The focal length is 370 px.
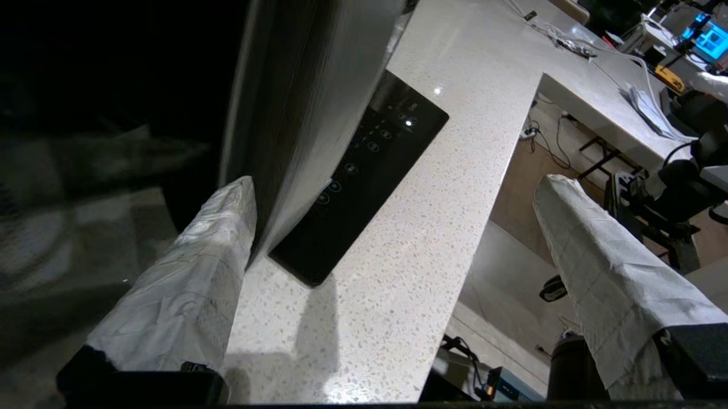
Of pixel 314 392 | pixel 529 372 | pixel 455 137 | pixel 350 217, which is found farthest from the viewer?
pixel 529 372

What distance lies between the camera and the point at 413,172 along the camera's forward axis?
0.378 m

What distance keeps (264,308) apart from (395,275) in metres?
0.105

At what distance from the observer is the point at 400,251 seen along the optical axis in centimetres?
31.1

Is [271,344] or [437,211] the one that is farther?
[437,211]

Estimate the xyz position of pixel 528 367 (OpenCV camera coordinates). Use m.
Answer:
(0.622, 0.597, 1.395)

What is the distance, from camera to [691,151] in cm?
60.1

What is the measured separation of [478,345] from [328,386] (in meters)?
1.287

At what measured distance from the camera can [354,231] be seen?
0.298m

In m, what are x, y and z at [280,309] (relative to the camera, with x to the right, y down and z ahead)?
(-0.054, 0.065, 0.243)

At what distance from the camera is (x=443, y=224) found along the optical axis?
1.151ft

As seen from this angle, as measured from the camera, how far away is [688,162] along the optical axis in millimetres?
560

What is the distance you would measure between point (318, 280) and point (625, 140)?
28.44 inches

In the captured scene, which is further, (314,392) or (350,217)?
(350,217)

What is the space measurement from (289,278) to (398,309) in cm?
8.5

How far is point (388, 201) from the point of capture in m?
0.340

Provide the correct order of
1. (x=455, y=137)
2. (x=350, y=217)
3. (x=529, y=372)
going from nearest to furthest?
(x=350, y=217) < (x=455, y=137) < (x=529, y=372)

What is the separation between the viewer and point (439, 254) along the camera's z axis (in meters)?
0.327

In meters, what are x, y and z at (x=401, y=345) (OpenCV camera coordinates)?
(0.027, 0.096, 0.261)

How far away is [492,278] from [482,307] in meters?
0.172

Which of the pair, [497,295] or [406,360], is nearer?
[406,360]

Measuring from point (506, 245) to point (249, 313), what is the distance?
1.696 m

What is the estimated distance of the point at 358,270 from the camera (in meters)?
0.284
